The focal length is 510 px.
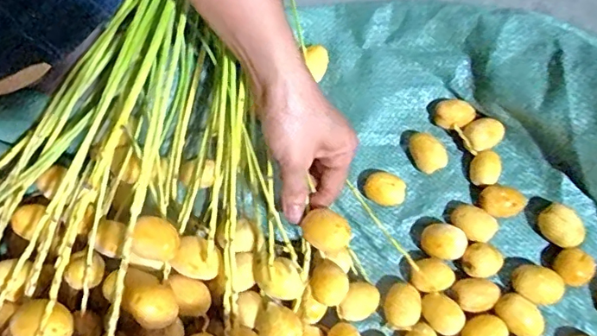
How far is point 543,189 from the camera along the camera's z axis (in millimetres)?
500

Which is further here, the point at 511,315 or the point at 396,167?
the point at 396,167

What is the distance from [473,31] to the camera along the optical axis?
50.9cm

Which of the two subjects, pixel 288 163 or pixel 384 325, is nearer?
pixel 288 163

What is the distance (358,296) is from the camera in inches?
17.12

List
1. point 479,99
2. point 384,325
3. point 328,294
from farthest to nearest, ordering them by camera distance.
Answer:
point 479,99 → point 384,325 → point 328,294

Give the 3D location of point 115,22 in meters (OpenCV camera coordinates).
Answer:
(-0.152, -0.121, 0.417)

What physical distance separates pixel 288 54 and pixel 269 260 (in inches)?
6.03

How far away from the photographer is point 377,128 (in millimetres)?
517

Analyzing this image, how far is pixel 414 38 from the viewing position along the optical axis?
53.2cm

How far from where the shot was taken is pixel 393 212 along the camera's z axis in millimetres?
493

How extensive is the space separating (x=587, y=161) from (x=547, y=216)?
0.060 meters

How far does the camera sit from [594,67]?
0.451 meters

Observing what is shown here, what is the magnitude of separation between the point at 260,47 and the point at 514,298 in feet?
0.999

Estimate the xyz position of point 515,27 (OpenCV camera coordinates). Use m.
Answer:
(0.206, -0.134, 0.493)

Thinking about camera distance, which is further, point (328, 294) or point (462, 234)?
point (462, 234)

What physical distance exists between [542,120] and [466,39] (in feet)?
0.364

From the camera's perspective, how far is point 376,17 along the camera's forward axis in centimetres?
54.5

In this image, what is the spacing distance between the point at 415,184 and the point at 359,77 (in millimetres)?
125

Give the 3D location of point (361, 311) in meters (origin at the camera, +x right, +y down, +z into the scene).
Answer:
(0.054, 0.122, 0.438)

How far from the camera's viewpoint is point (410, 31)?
1.750 ft

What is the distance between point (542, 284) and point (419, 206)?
0.122 metres

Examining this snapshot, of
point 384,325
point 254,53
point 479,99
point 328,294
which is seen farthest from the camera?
point 479,99
